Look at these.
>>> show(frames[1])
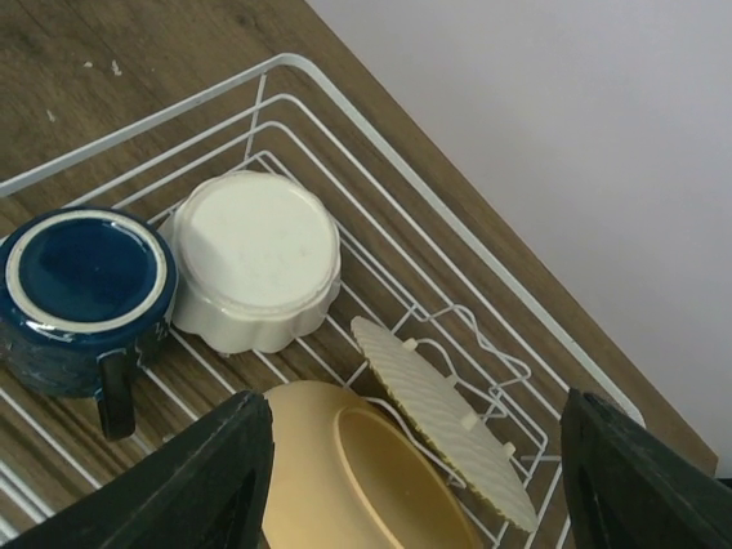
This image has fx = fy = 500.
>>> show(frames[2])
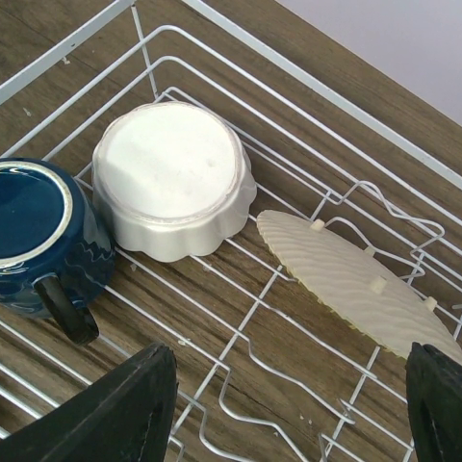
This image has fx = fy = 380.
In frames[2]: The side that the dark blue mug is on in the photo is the left.
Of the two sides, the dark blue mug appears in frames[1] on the left.
